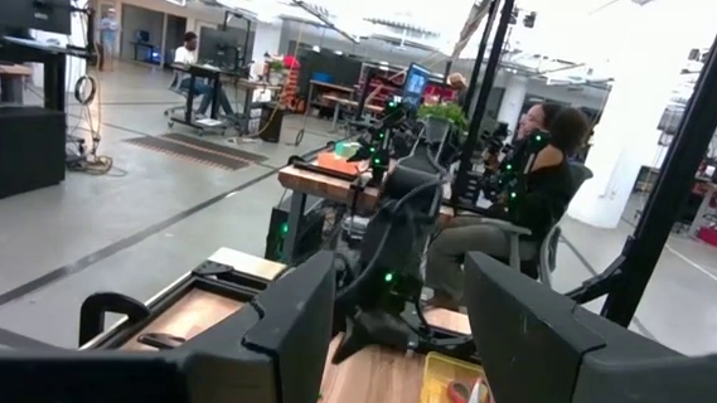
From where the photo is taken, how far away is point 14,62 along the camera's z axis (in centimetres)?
319.3

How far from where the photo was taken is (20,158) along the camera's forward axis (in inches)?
117.20

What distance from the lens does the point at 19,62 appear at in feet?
10.558

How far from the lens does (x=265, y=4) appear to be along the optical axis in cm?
531.9

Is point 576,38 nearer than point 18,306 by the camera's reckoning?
No

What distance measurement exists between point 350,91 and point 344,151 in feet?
11.106

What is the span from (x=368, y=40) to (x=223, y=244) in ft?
11.623

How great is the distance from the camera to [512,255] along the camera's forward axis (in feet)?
6.303

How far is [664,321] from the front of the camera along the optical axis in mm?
3204

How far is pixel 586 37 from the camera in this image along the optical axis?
4689 millimetres

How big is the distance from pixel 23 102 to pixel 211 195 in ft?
5.660

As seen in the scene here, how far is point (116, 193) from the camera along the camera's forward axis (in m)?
3.416

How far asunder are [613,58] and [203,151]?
16.658 ft

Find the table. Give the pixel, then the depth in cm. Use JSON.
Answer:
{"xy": [329, 184], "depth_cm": 181.4}

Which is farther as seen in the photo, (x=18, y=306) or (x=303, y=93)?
(x=303, y=93)

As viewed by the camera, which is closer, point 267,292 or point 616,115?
point 267,292

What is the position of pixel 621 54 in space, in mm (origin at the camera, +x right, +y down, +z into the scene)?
(3069, -1710, 4625)

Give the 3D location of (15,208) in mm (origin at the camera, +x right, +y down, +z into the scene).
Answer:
(-2328, 47, 2806)
